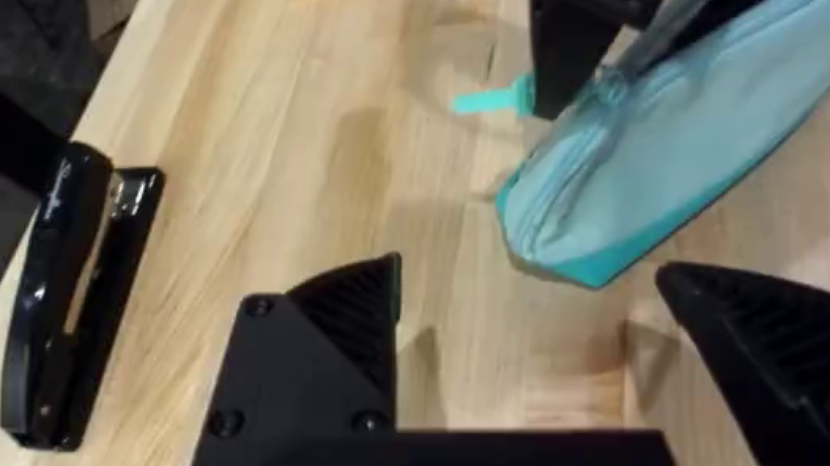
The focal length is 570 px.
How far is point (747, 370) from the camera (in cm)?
15.7
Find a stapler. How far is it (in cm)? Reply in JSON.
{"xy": [100, 200], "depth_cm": 35.8}
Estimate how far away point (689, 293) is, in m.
0.18
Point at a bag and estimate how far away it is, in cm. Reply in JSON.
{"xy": [681, 115], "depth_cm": 23.5}
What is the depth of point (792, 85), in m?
0.24
